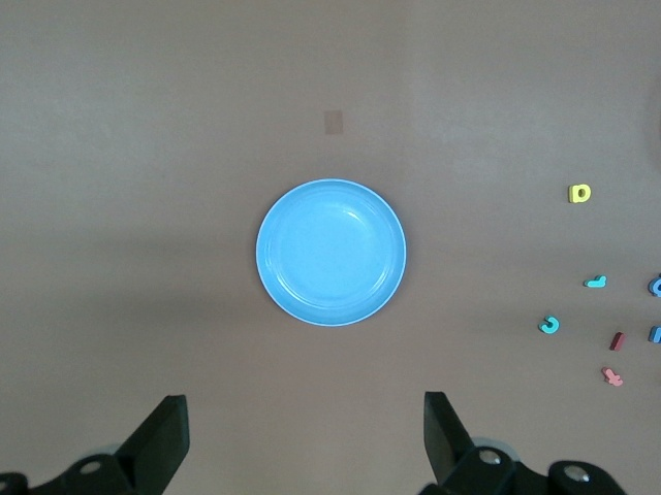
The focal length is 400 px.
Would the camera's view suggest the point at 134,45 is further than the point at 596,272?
No

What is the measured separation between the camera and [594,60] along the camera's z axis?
1.698 ft

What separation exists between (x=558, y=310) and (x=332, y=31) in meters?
0.495

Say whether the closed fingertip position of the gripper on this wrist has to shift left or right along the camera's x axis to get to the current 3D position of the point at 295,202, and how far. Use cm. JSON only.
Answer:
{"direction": "left", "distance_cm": 4.0}

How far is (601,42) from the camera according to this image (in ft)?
1.687

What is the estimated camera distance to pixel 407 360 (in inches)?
22.90

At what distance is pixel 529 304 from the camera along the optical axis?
1.878 feet

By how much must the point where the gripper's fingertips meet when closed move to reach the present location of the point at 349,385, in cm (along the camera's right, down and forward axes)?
(3.4, 13.3, 42.2)

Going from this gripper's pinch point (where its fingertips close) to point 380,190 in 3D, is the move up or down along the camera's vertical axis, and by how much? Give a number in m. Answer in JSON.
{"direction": "up", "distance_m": 0.145}

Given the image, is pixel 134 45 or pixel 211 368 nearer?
pixel 134 45

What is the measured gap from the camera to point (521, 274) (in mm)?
564

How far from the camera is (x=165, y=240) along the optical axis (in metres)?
0.543

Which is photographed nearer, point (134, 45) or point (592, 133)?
point (134, 45)

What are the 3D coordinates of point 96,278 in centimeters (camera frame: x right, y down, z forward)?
(-32.8, 3.7, 55.0)

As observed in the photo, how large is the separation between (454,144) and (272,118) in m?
0.244

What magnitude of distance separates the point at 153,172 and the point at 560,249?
56.7 centimetres

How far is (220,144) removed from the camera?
0.523 meters

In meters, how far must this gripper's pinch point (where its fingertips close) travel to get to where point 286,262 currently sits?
0.387

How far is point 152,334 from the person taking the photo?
565mm

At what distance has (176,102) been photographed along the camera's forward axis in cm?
51.3

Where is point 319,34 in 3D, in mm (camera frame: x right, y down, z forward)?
(-18, -275, 503)

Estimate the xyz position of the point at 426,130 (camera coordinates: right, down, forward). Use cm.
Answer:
(12.2, -16.1, 52.8)

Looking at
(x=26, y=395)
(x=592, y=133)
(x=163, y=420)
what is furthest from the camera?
(x=26, y=395)

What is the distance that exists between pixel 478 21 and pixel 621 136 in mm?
248

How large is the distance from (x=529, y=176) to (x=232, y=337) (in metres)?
0.468

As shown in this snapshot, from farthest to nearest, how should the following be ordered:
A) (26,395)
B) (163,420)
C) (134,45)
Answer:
(26,395) → (134,45) → (163,420)

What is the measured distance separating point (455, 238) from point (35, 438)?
67.9 cm
